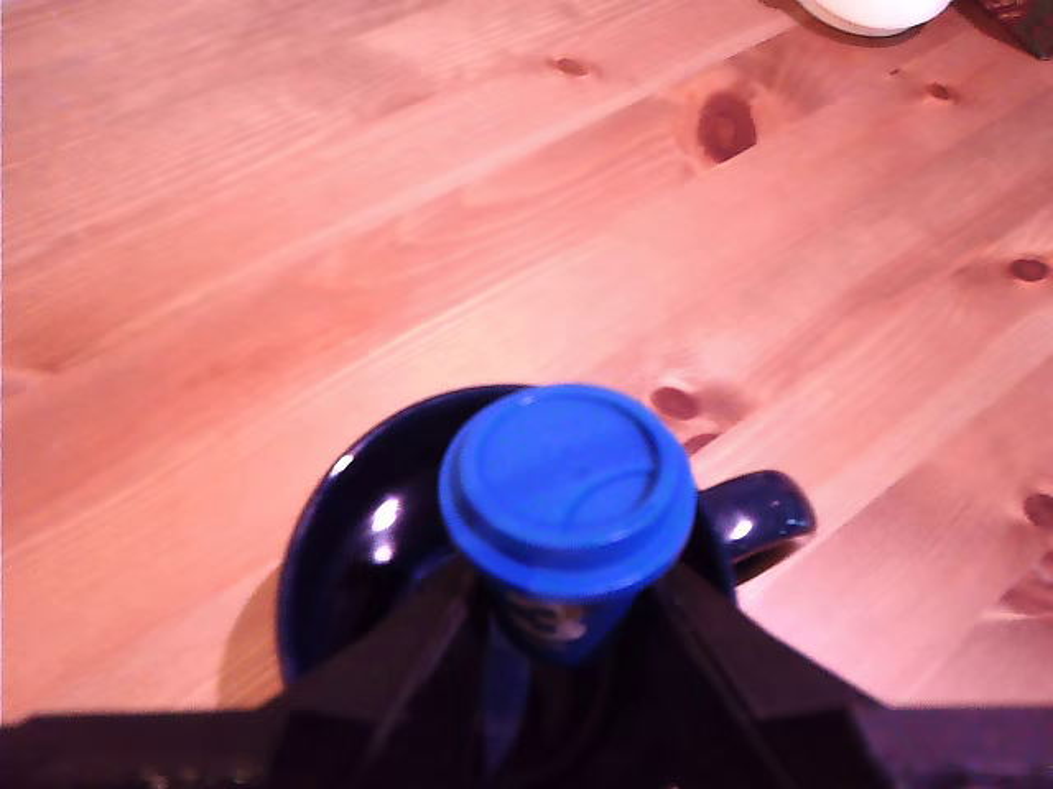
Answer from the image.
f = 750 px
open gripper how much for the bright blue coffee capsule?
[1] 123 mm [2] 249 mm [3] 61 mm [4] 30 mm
4
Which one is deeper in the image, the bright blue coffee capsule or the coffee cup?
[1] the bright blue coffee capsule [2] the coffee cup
2
